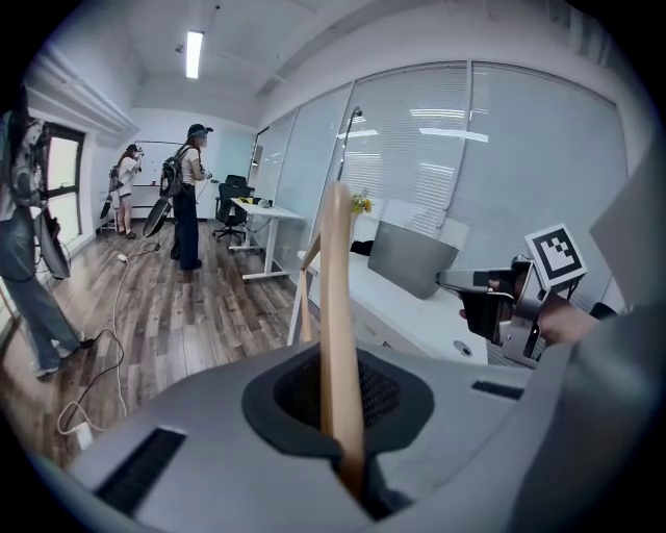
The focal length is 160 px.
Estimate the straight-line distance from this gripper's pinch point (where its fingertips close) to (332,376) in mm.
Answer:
39

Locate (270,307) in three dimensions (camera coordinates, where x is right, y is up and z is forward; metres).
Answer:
(-0.589, -0.412, 1.406)

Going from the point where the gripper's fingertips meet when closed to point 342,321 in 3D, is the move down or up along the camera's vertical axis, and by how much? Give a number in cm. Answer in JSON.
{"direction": "up", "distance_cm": 2.1}

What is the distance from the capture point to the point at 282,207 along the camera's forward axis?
6.855 ft

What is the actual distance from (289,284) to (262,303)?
0.490 m

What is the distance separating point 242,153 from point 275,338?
4.058 metres

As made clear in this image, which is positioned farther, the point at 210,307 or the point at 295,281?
the point at 295,281

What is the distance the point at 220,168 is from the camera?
276.1 centimetres

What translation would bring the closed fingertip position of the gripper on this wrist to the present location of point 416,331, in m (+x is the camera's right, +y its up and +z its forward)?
(0.223, -0.131, 0.270)

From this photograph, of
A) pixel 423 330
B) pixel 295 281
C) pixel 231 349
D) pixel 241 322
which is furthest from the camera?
pixel 295 281

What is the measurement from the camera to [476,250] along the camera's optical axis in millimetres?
673

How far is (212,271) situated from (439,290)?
2.176 metres

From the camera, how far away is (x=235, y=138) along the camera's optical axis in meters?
2.689

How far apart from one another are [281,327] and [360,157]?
61.43 inches

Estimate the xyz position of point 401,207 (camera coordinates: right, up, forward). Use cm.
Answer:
(45.9, 37.7, 96.3)

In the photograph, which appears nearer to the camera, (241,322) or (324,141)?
(241,322)

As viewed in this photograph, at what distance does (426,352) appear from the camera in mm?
335

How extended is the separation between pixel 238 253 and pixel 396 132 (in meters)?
2.460

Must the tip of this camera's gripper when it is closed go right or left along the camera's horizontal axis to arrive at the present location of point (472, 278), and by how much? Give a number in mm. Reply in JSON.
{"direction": "right", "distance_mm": 178}

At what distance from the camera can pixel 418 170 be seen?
2.774ft

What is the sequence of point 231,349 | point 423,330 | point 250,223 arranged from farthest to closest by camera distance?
1. point 250,223
2. point 231,349
3. point 423,330

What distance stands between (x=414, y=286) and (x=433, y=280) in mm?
79

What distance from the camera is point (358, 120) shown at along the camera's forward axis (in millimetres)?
1113

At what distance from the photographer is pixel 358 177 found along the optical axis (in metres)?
1.183

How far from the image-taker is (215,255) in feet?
6.400

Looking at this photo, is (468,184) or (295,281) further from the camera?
(295,281)

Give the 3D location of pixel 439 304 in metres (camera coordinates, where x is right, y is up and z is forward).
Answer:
(0.450, -0.169, 0.573)
